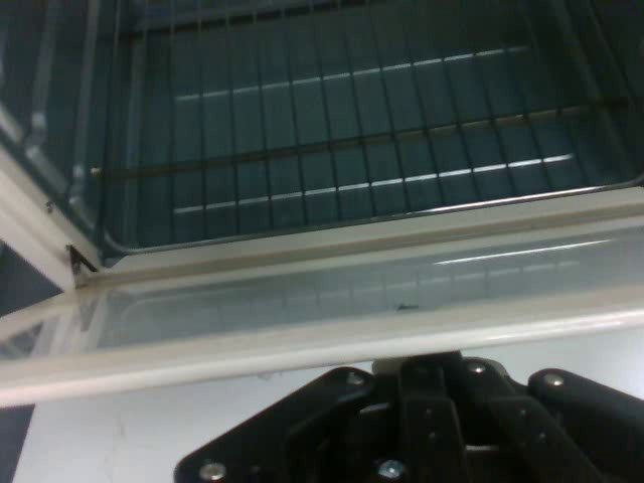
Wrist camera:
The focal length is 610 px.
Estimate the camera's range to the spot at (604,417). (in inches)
4.8 inches from the camera.

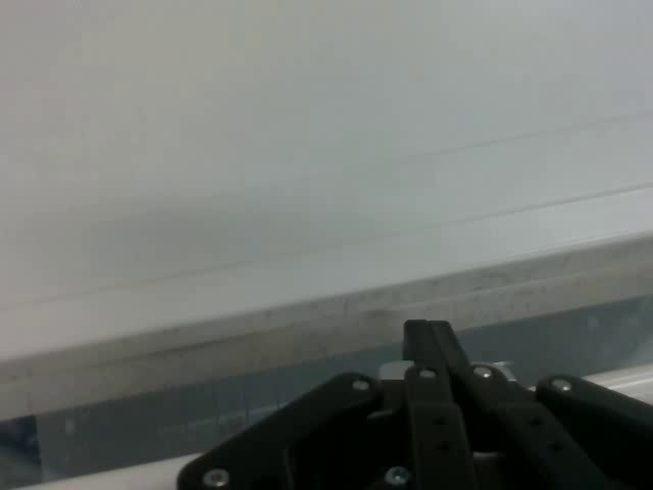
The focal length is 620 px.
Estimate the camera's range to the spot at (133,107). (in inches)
11.5 inches from the camera.

